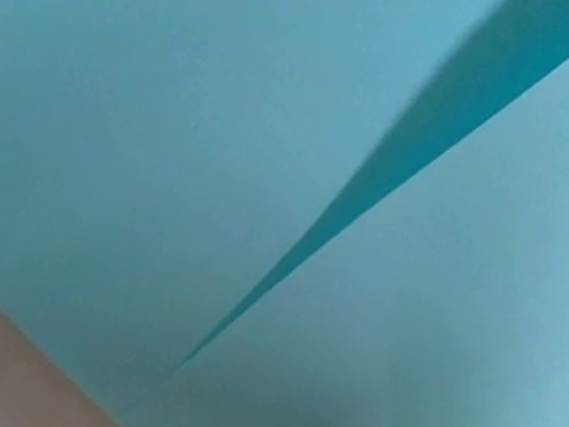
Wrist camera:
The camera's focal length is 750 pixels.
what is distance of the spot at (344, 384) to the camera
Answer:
Roughly 8.8 centimeters
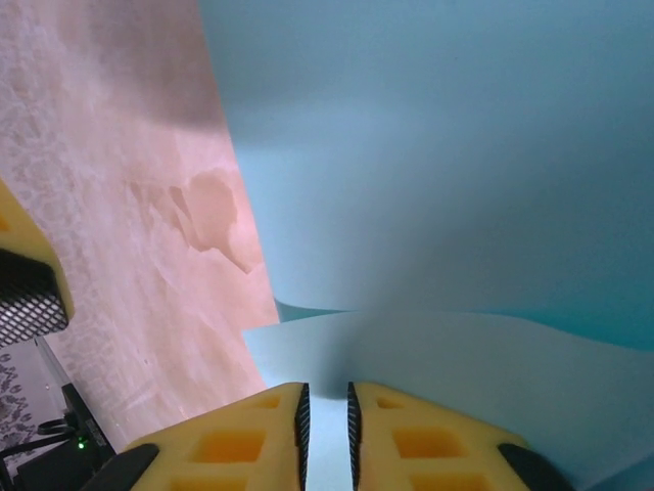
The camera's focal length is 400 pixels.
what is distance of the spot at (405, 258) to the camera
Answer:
Roughly 7.5 centimeters
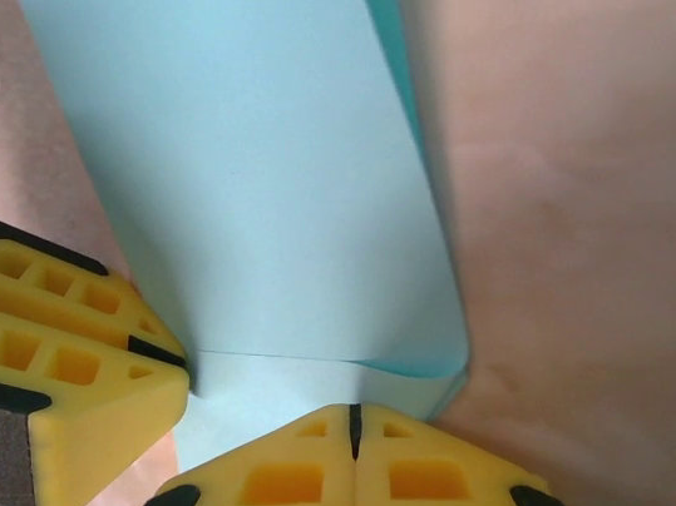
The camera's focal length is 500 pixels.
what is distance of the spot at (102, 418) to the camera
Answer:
Roughly 10.7 centimeters
